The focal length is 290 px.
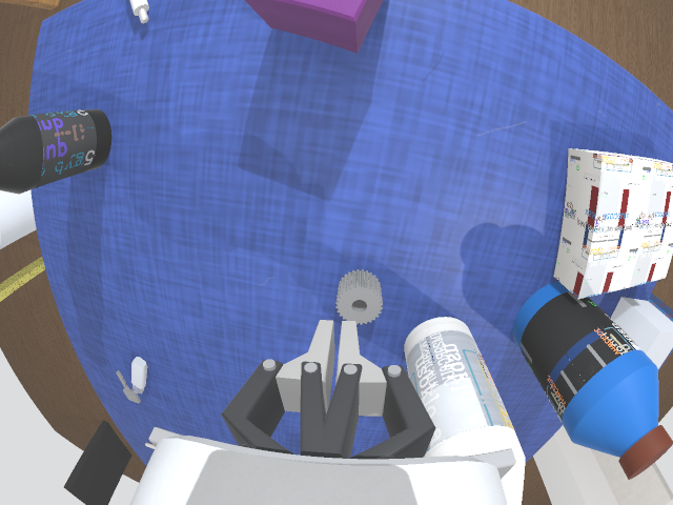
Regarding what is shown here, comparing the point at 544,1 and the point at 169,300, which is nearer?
the point at 169,300

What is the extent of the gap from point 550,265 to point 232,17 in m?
0.250

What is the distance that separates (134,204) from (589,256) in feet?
0.946

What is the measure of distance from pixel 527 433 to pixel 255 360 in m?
0.308

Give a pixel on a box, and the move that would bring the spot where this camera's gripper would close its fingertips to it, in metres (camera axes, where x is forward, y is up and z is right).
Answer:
(617,221), offset (-0.016, 0.057, 0.160)

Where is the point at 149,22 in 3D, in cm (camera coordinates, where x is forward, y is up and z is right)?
(12.0, 14.3, -12.2)

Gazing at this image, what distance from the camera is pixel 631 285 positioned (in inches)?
5.01

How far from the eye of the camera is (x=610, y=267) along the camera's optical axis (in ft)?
0.408

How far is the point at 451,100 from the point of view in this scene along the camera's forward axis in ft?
0.431

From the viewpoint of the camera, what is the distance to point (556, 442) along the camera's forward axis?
1.011m

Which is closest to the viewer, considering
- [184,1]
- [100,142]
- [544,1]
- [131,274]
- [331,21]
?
[331,21]

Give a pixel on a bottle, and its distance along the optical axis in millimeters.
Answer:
(462, 398), 121 millimeters

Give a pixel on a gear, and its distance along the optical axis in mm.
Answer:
(363, 290), 156 mm

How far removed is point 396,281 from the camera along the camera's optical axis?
17.5cm

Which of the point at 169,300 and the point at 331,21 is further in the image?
the point at 169,300

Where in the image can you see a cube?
(647,327)

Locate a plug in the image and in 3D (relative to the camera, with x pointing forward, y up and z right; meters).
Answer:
(139, 375), at (0.224, -0.116, -0.192)

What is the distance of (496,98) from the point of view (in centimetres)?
12.7

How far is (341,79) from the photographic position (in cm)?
13.3

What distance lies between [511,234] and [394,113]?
10.0 centimetres

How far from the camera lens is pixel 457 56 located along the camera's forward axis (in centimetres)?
12.1

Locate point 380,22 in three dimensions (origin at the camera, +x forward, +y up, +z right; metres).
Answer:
(0.118, 0.118, 0.020)
